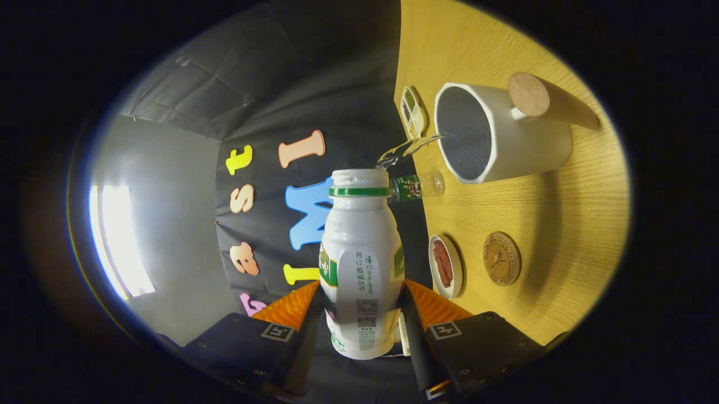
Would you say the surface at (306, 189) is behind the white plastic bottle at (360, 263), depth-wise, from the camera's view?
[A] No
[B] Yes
[B] Yes
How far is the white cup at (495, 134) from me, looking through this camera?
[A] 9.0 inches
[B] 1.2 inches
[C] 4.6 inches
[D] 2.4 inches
[D] 2.4 inches
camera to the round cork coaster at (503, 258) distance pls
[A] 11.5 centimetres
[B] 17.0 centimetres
[B] 17.0 centimetres
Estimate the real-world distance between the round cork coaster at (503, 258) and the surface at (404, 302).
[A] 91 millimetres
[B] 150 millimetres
[B] 150 millimetres
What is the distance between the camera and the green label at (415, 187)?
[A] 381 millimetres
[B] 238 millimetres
[A] 381 millimetres
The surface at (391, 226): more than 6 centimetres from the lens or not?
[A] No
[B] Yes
[B] Yes
